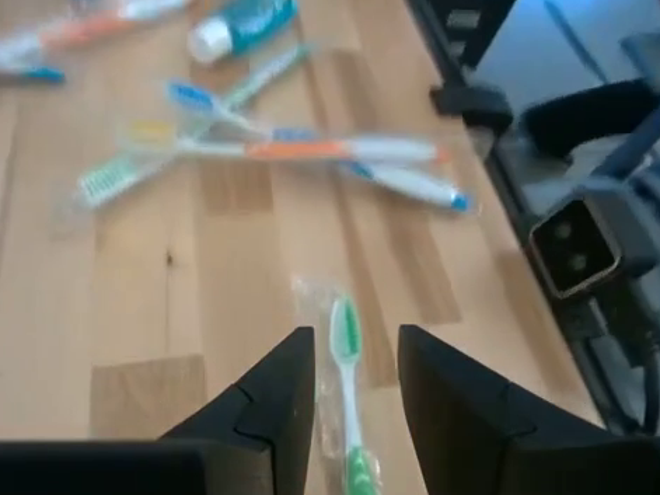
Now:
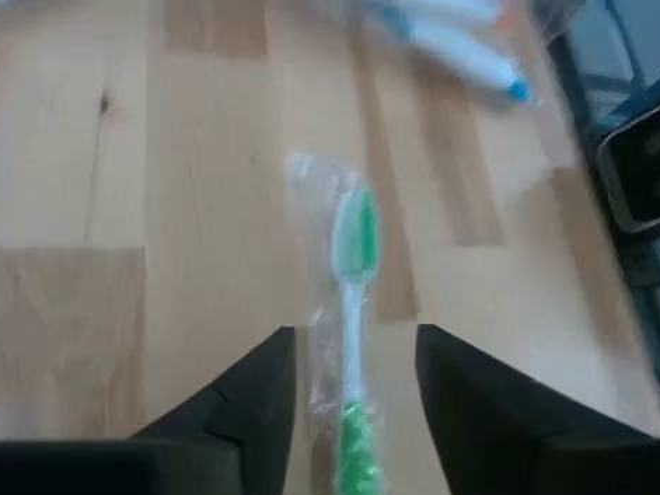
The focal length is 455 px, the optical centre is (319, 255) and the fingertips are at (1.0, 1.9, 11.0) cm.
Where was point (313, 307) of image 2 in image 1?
[320, 381]
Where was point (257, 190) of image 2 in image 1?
[274, 304]
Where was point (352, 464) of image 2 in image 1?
[357, 490]
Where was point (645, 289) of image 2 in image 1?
[584, 341]
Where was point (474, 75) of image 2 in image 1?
[424, 197]
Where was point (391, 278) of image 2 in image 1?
[377, 352]
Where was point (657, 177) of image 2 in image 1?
[569, 256]
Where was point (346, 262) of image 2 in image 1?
[340, 349]
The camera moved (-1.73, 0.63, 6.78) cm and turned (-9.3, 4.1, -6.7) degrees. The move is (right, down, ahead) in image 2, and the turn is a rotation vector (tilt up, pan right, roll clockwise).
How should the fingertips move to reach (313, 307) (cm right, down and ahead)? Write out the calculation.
In image 1: (320, 381)
Lens distortion: small
Corrected for the turn = (320, 381) rotated by (9.3, -4.1, 6.7) degrees = (278, 302)
Shift in x = 278 - 313 = -35 px
Pixels from centre = 278 - 319 = -41 px
Depth = (focal length · move right - pixels from centre · move ahead) / shift = (455 · (-1.73) - (-41) · 6.78) / (-35) = (-787.15 - (-277.98)) / (-35) = -509.17 / (-35) = 14.5 cm
Right of the camera = (x - centre x) · depth / focal length = (313 - 319) · 14.5 / 455 = -0.2 cm
Down from the camera = (y - centre y) · depth / focal length = (307 - 255) · 14.5 / 455 = 1.7 cm
From the fingertips = (right, down, depth) - fingertips = (-0.2, 1.7, 14.5) - (1.0, 1.9, 11.0) = (-1.2, -0.2, 3.5) cm
Between the fingers? no
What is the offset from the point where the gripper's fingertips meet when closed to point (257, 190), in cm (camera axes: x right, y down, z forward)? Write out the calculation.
In image 1: (274, 304)
Lens distortion: small
Corrected for the turn = (274, 304) rotated by (9.3, -4.1, 6.7) degrees = (240, 223)
Shift in y = 223 - 190 = 33 px
Pixels from centre = 223 - 255 = -32 px
Depth = (focal length · move down - pixels from centre · move ahead) / shift = (455 · 0.63 - (-32) · 6.78) / 33 = (286.65 - (-216.96)) / 33 = 503.61 / 33 = 15.3 cm
Right of the camera = (x - centre x) · depth / focal length = (257 - 319) · 15.3 / 455 = -2.1 cm
Down from the camera = (y - centre y) · depth / focal length = (190 - 255) · 15.3 / 455 = -2.2 cm
From the fingertips = (right, down, depth) - fingertips = (-2.1, -2.2, 15.3) - (1.0, 1.9, 11.0) = (-3.1, -4.1, 4.3) cm
Between the fingers? no
